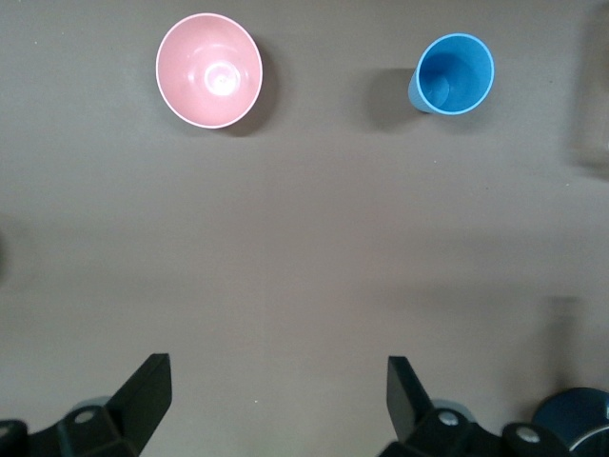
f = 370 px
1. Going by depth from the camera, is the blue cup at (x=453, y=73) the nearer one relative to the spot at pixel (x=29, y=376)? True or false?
true
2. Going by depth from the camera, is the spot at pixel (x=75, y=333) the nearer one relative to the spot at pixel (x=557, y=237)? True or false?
false
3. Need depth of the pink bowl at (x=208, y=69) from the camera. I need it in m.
0.502 metres
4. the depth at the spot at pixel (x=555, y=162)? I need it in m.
0.505 metres
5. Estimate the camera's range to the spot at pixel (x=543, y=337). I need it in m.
0.555 metres
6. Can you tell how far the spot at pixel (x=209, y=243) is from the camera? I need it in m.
0.559 metres
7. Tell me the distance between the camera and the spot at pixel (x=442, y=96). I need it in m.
0.495 metres
